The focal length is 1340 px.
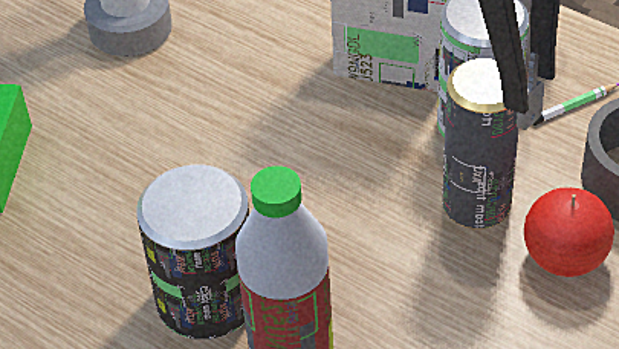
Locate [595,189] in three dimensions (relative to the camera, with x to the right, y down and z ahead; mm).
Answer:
(217, 11, 1006)

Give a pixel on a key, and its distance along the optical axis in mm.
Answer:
[532,95], 724 mm

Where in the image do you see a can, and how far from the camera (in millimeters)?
(479, 147), 936 millimeters

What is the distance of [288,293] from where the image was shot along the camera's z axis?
832 mm

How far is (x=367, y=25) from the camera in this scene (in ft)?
3.515

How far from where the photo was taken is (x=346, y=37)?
108.8 cm

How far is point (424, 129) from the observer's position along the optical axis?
1.079 metres

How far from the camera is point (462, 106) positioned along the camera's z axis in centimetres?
91.4

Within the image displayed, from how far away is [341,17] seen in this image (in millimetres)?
1073

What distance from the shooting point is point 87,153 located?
1079 millimetres

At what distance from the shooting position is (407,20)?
3.462 feet

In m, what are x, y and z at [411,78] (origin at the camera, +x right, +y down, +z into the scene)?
(0.085, -0.079, 1.102)

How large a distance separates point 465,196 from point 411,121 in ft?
0.412
